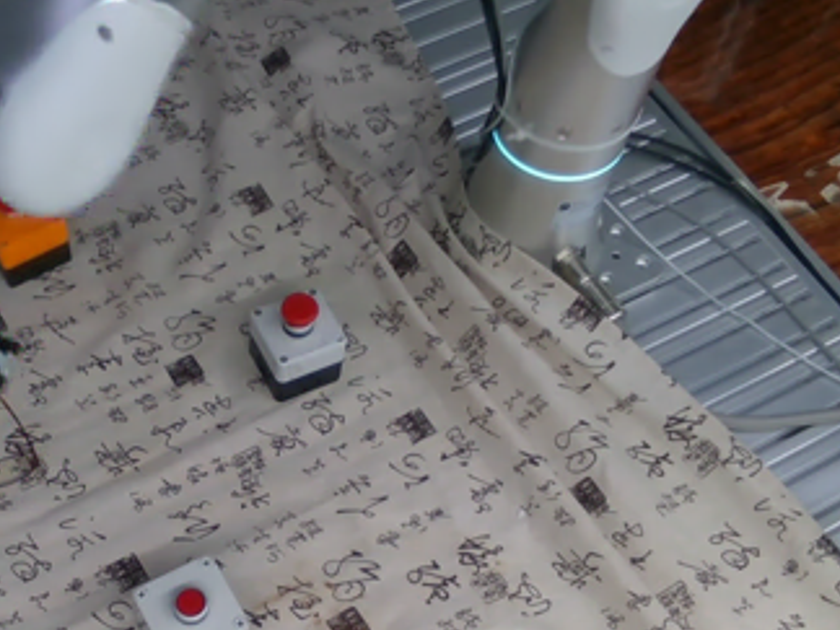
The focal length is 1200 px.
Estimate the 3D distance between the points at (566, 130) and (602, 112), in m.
0.034
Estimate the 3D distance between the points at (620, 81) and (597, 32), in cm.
6.8
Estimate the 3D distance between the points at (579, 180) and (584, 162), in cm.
2.4
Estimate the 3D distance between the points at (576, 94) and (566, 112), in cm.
2.2
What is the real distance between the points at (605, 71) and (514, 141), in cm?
12.0
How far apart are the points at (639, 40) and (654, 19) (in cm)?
2.1
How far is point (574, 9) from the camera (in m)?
0.928
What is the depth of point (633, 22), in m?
0.909
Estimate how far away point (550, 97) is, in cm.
100.5
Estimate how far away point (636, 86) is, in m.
0.996
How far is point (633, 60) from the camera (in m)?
0.960
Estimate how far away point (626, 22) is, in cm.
90.6
